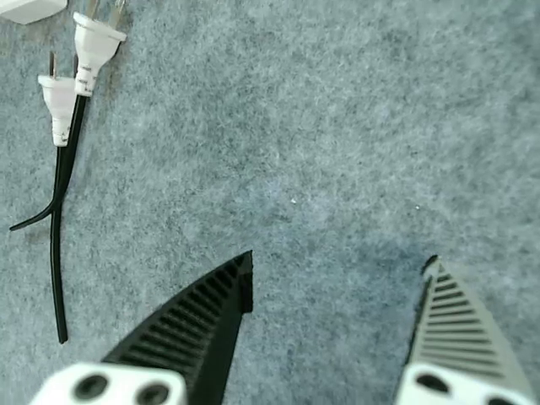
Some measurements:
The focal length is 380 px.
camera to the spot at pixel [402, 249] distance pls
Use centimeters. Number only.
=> 12.4
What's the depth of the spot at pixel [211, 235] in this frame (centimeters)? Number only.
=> 17.0
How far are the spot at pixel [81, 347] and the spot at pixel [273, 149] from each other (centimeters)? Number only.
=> 17.8
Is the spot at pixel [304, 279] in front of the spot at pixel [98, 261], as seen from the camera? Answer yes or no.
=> Yes
